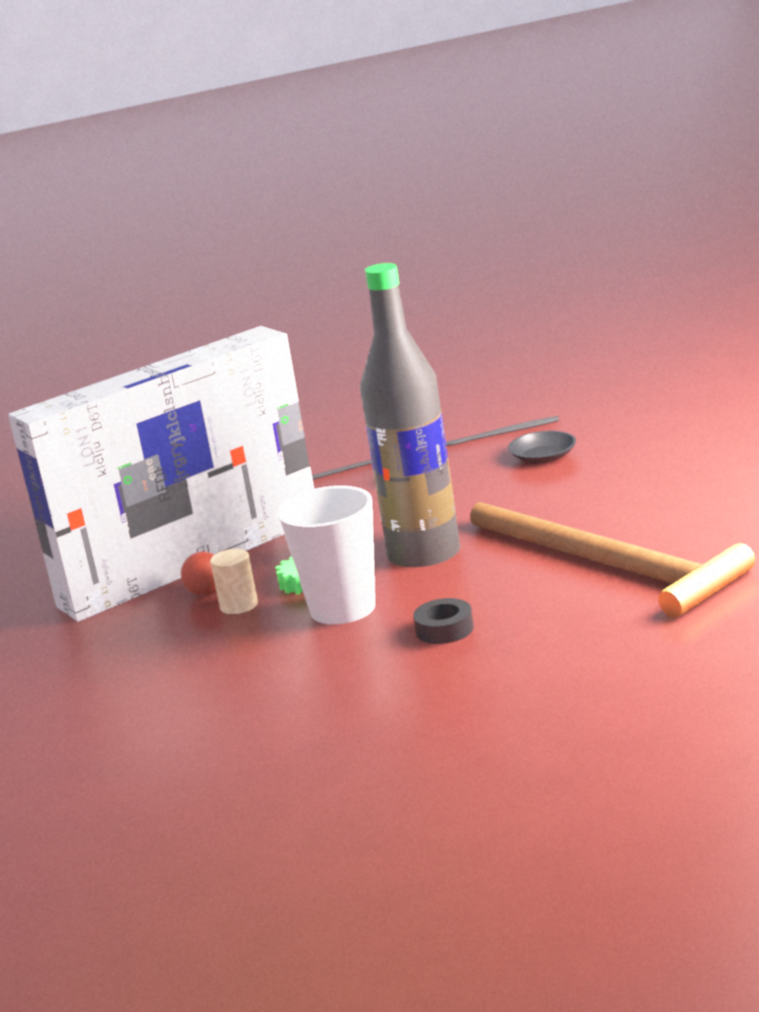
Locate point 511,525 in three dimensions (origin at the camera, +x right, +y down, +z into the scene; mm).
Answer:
(134, 20, 1701)

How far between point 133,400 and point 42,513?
0.143m

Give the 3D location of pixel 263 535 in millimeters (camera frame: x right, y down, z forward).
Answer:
(-124, 31, 1793)

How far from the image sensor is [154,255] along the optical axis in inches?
119.14

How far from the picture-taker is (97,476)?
1.659m

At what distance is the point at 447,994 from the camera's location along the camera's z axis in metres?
1.095

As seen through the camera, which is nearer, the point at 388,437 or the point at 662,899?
the point at 662,899

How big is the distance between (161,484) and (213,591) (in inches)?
4.79

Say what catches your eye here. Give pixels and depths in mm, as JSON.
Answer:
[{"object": "cup", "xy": [332, 550], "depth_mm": 1557}, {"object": "cylinder", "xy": [233, 581], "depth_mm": 1636}]

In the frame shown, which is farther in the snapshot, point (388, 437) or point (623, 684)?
point (388, 437)

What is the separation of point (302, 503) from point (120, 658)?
22.9cm

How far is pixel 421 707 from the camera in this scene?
1435 mm

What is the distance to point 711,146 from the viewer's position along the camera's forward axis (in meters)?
3.160

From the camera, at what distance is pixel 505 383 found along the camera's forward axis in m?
2.139

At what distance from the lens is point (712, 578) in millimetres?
1527

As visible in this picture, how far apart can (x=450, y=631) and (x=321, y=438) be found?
583 millimetres

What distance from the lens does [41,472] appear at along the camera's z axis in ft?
5.321

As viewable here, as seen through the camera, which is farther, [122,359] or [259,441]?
[122,359]
